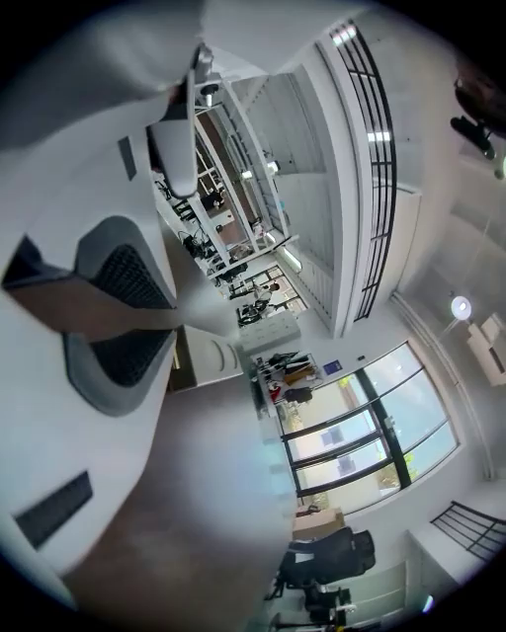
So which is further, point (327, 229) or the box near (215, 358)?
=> Point (327, 229)
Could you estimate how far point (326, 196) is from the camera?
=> 1.93m
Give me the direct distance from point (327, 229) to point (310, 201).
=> 0.64m
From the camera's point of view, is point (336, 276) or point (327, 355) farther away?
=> Point (327, 355)
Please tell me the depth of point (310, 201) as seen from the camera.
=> 2.39m
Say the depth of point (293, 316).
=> 5.04m
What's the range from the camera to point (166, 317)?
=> 0.34m
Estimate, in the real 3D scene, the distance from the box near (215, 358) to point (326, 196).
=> 3.00m
